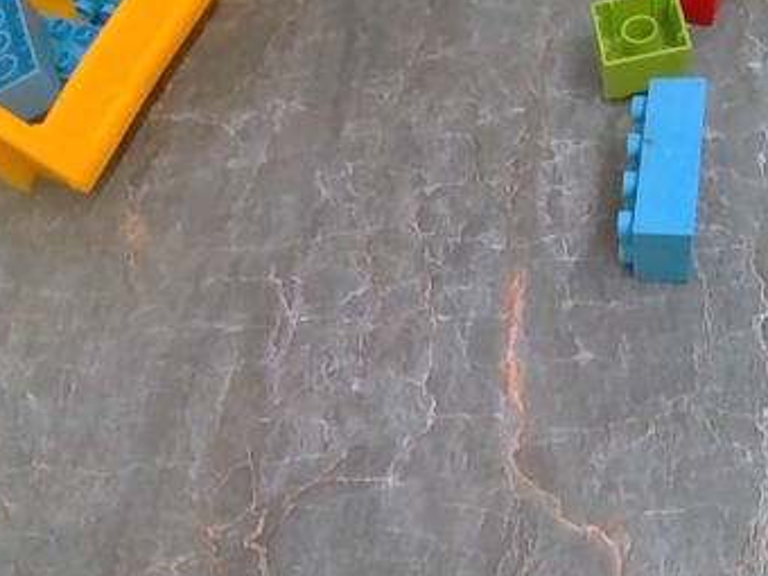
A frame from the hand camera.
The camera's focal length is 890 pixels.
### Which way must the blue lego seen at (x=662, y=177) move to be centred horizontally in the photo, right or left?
left

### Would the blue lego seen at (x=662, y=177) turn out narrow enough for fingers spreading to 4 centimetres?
yes

